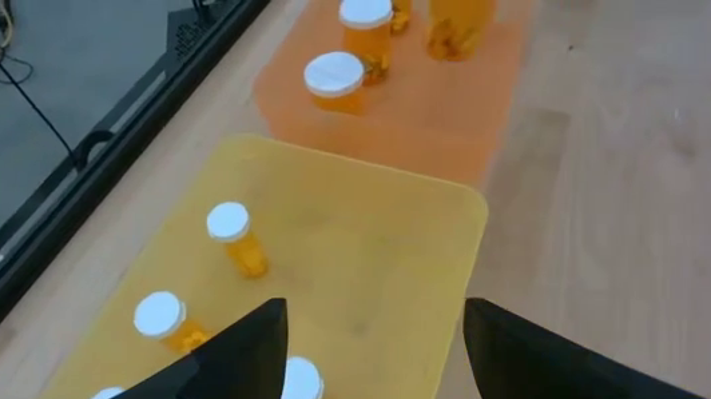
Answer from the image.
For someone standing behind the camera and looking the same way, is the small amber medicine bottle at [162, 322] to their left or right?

left

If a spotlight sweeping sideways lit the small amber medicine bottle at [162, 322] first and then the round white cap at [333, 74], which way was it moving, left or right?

right

